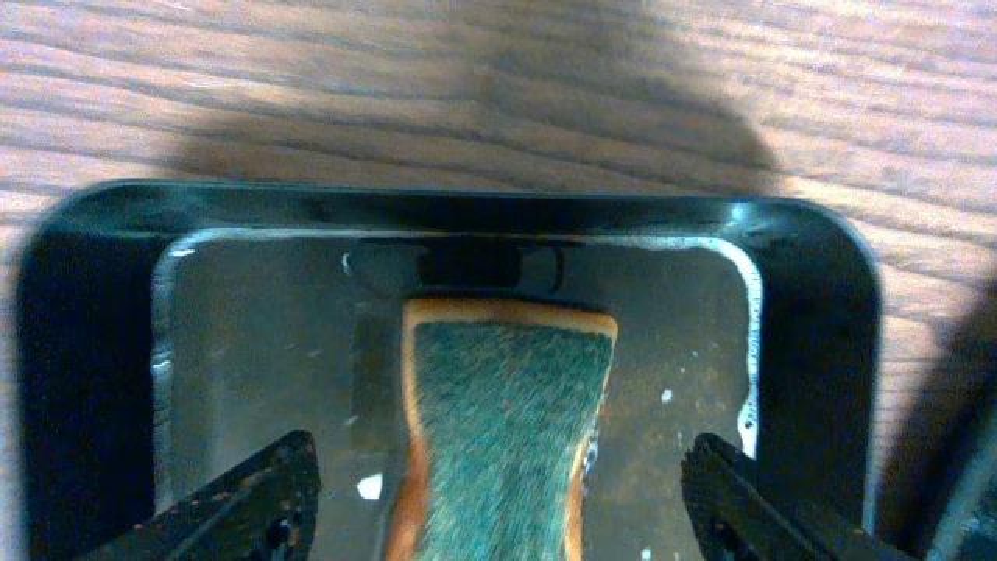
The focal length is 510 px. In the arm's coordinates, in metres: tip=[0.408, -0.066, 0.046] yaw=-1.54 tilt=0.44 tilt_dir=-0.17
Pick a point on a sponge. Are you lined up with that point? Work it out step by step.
Sponge: at (507, 359)
Where the gripper would land: (490, 428)
Gap right in the image ≈ 0.003 m
Gap up in the image ≈ 0.016 m
Image right, in the arm's axes = (cos(yaw), sin(yaw)) = (cos(-1.54), sin(-1.54)) = (0.031, -1.000)
Image up, in the arm's axes = (-sin(yaw), cos(yaw)) = (1.000, 0.031)
Move = gap right * image right + gap up * image up = 0.003 * (0.031, -1.000) + 0.016 * (1.000, 0.031) = (0.016, -0.003) m
Target = tip + move = (0.408, -0.066) + (0.016, -0.003) = (0.424, -0.069) m
Length of the move = sqrt(0.016^2 + (-0.003)^2) = 0.016 m
Lined up (within 0.02 m)? 0.016 < 0.02, so yes
